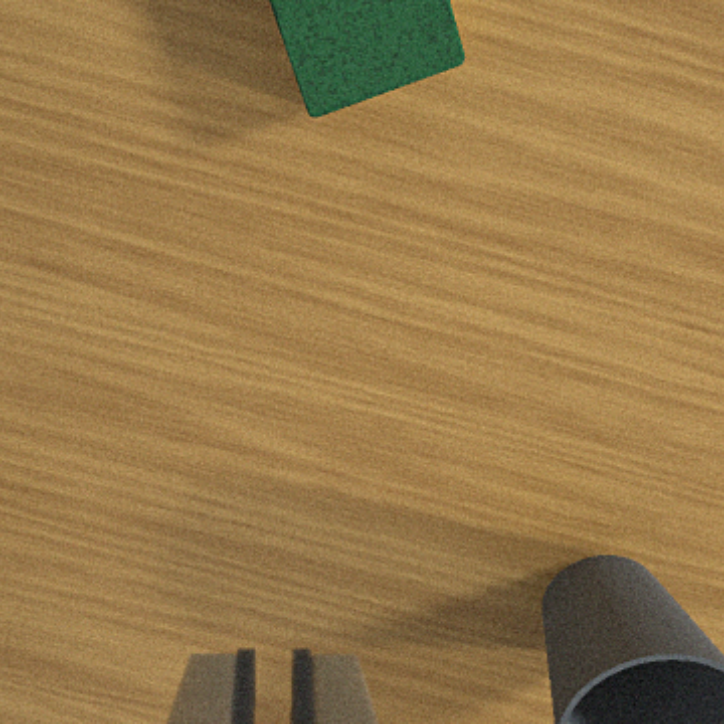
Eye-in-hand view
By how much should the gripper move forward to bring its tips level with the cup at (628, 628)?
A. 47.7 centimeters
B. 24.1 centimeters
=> B
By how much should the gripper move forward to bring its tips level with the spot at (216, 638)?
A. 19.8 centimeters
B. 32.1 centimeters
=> B
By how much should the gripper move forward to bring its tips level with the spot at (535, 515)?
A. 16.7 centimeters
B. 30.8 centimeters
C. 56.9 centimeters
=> B
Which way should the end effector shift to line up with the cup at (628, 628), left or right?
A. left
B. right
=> B
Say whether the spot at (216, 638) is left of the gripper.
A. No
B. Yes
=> B
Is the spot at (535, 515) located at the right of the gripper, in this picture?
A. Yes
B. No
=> A
